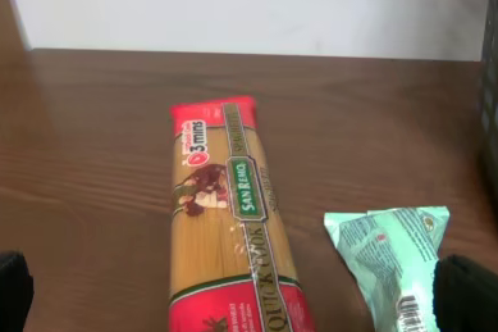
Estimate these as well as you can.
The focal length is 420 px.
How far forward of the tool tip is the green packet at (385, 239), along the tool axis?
5.2 inches
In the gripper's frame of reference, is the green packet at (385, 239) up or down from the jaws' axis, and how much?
Down by 4.1 inches
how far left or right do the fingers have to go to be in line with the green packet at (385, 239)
Right by 3.9 inches
